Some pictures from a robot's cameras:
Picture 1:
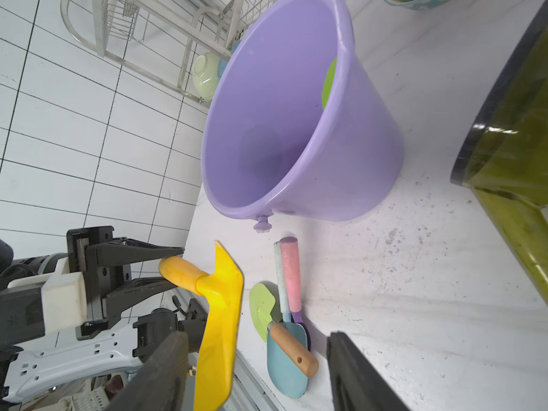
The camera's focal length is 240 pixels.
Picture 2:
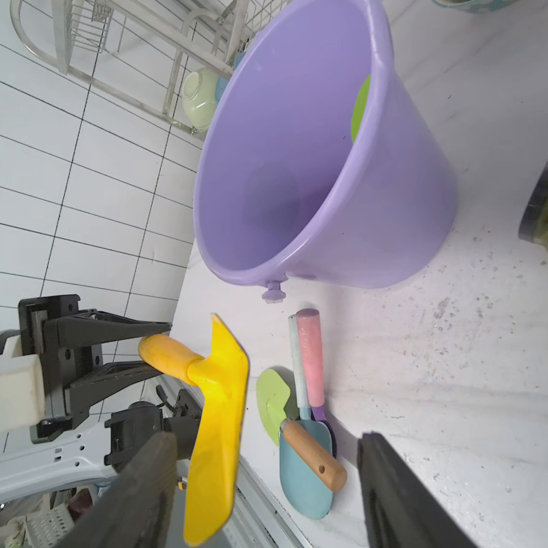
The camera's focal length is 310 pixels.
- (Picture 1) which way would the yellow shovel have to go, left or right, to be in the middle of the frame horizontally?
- Right.
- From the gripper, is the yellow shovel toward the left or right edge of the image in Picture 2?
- Left.
